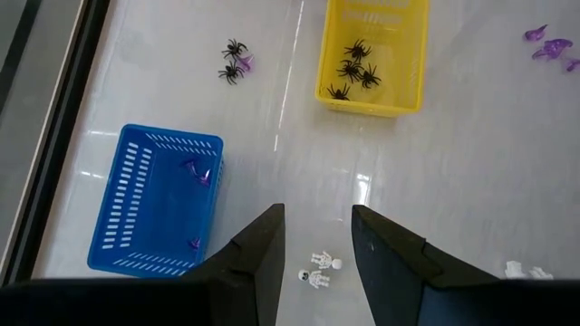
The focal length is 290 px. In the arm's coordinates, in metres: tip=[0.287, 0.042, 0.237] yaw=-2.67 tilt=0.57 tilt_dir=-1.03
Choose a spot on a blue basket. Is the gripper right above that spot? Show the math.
Blue basket: at (155, 199)
Spot straight below the gripper: (311, 228)
Offset right in the image ≈ -0.189 m
Offset up in the image ≈ 0.035 m
Image right, in the arm's axes = (cos(yaw), sin(yaw)) = (cos(-2.67), sin(-2.67)) = (-0.891, -0.454)
Image up, in the arm's axes = (-sin(yaw), cos(yaw)) = (0.454, -0.891)
Move = offset right × image right + offset up × image up = -0.189 × (-0.891, -0.454) + 0.035 × (0.454, -0.891) = (0.184, 0.055) m
Goal = tip + move = (0.287, 0.042) + (0.184, 0.055) = (0.471, 0.097) m
Length of the move = √(0.184² + 0.055²) = 0.192 m
Lined up (within 0.02 m)? 0.192 ≥ 0.02, so no
